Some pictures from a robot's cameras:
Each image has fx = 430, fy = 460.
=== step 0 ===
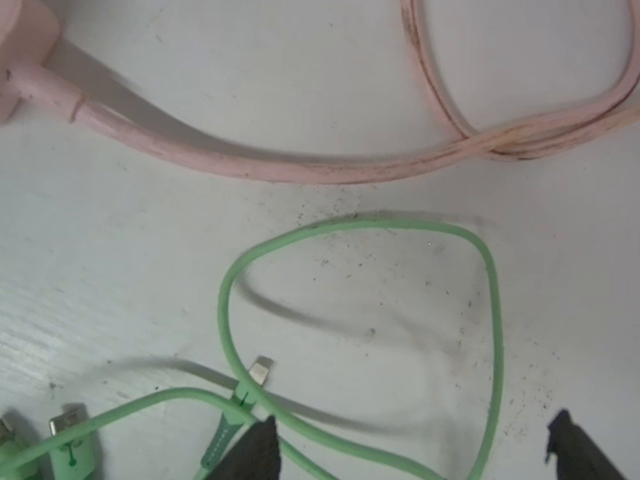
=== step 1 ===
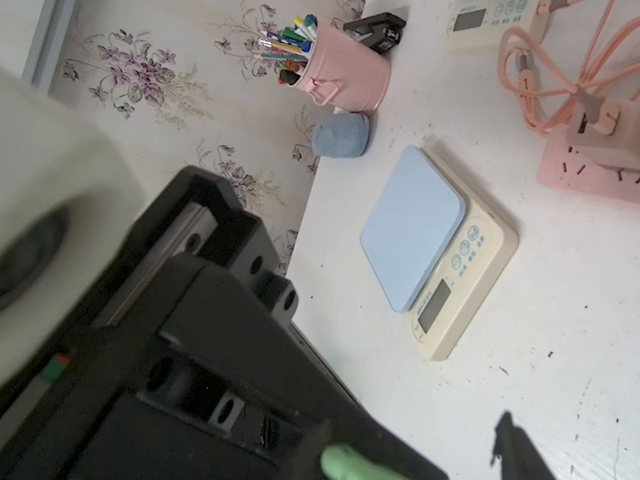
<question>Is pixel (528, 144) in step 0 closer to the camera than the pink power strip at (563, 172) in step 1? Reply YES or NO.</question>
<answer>YES</answer>
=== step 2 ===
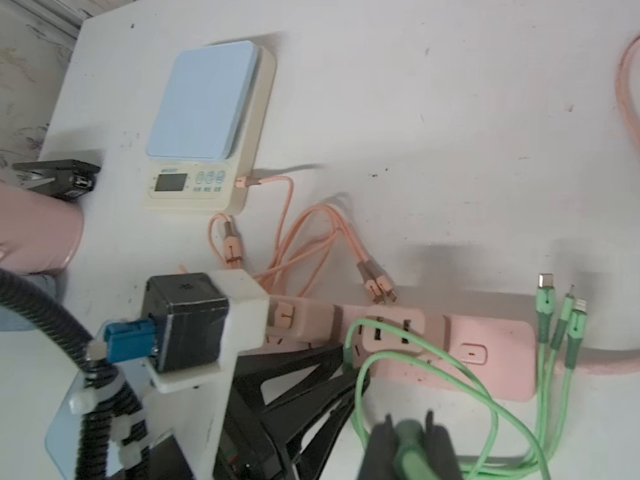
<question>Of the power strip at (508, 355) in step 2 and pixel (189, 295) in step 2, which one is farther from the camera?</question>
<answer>The power strip at (508, 355) in step 2</answer>
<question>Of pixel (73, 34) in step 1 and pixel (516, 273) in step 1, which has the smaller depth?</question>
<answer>Pixel (516, 273) in step 1</answer>
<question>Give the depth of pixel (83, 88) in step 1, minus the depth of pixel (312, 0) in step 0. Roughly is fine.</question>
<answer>52 cm</answer>
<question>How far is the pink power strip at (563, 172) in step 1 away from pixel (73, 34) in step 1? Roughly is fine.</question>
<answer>67 cm</answer>
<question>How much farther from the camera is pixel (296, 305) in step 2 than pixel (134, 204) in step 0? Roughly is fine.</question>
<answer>13 cm</answer>
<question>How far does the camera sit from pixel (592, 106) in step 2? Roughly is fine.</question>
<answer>28 cm</answer>
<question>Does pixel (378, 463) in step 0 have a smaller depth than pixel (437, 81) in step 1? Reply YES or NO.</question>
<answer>YES</answer>
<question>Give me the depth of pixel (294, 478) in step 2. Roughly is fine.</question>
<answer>25 cm</answer>
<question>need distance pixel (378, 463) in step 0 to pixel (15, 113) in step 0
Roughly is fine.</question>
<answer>18 cm</answer>
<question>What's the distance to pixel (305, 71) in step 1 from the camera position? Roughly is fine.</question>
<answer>55 cm</answer>
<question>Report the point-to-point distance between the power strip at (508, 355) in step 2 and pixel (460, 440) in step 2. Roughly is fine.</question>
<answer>7 cm</answer>
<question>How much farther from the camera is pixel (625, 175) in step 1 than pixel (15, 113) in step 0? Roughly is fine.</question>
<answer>7 cm</answer>
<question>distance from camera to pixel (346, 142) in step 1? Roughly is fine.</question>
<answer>60 cm</answer>
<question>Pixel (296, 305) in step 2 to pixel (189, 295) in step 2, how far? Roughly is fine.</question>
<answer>10 cm</answer>
